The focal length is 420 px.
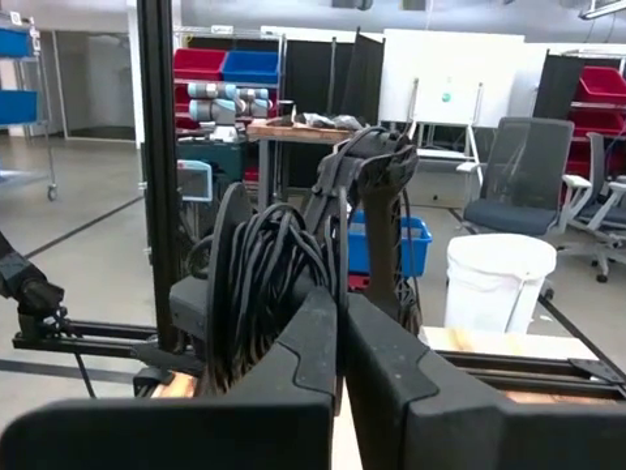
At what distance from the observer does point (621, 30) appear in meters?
4.881

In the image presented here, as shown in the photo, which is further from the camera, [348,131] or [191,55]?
[191,55]

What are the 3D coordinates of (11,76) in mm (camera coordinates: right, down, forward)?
(-3197, -1677, 4317)

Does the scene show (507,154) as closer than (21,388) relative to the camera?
No

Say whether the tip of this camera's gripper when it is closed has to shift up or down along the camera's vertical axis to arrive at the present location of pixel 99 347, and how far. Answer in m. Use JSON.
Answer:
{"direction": "down", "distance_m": 0.174}

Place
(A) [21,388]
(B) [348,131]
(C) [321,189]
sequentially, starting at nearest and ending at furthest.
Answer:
(C) [321,189], (A) [21,388], (B) [348,131]

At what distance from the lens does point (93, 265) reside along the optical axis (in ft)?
9.133

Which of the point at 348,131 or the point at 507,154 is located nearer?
the point at 348,131

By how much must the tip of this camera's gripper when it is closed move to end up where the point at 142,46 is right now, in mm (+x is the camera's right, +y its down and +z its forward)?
(-231, -267, 435)

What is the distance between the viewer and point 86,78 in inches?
219.63

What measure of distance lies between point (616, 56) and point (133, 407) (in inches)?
225.43

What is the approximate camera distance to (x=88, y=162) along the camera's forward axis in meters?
5.625

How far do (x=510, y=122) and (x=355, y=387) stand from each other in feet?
10.748

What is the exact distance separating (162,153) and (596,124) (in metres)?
4.597

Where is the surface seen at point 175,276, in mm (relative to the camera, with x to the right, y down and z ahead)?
(-215, 64, 649)

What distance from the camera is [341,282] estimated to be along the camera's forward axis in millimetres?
105

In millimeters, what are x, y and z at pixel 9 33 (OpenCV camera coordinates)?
(-2623, -1742, 3525)

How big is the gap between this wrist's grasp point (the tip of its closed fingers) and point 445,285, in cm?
285.8

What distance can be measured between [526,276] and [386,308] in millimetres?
1296

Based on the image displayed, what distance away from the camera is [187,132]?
242.6 cm

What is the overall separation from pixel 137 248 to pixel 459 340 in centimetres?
281.3

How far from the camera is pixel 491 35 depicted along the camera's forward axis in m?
4.548

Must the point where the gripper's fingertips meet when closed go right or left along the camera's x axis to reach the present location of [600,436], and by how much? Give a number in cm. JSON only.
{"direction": "right", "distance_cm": 1.8}

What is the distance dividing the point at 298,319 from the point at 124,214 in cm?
414.5

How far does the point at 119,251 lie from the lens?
10.003 ft

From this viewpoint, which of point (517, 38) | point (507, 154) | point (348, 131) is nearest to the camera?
point (348, 131)

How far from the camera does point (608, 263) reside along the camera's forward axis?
346.8cm
